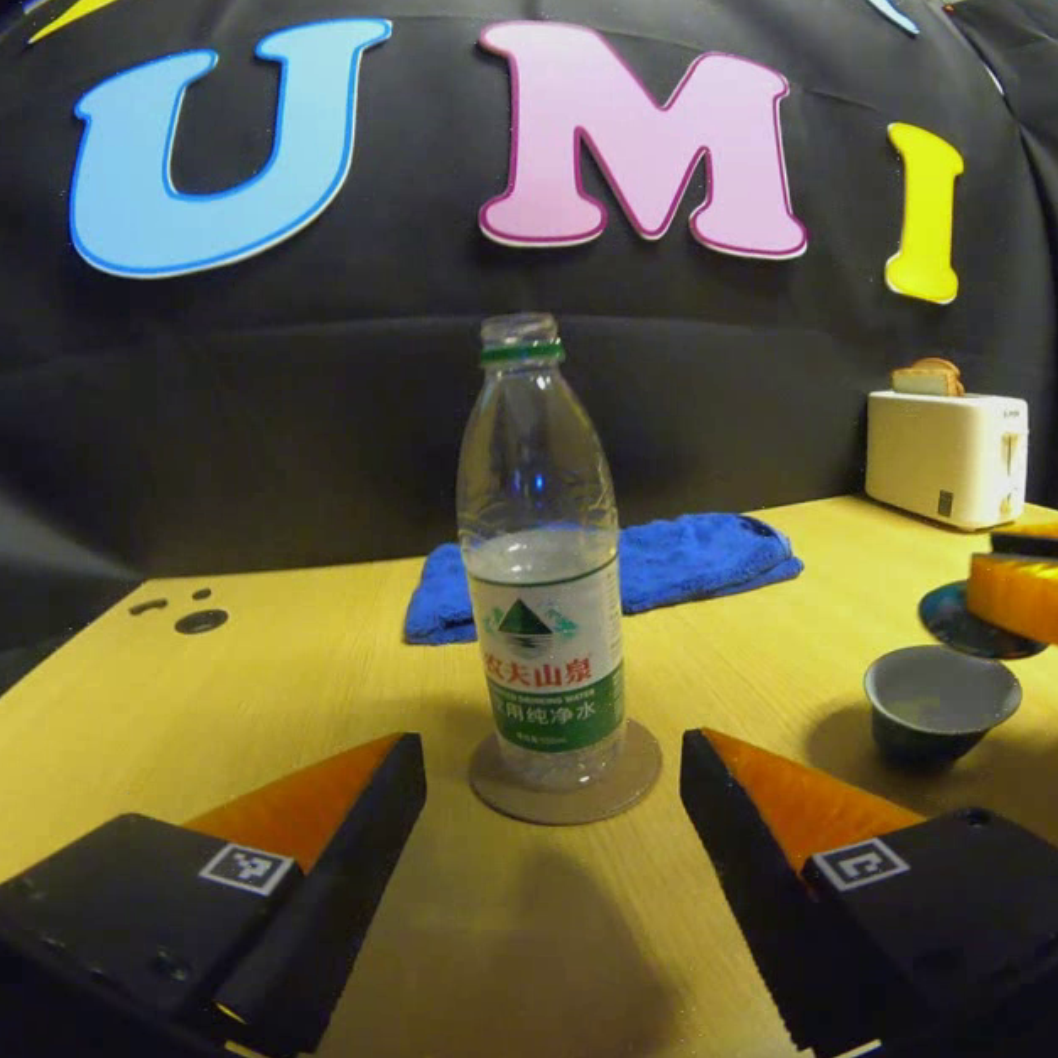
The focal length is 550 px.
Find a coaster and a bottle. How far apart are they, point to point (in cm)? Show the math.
Coaster: pixel (576, 807), depth: about 20.0 cm
Bottle: pixel (539, 503), depth: about 17.8 cm
Offset across the image: about 15.0 cm
Depth offset = 20.0 - 17.8 = 2.2 cm
Distance = sqrt(offset across the image^2 + depth offset^2) = sqrt(15.0^2 + 2.2^2) = 15.2 cm
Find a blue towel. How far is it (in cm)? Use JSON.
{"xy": [704, 554], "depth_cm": 46.2}
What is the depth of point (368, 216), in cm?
38.8
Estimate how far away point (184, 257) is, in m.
0.347
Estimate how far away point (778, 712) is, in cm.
25.8
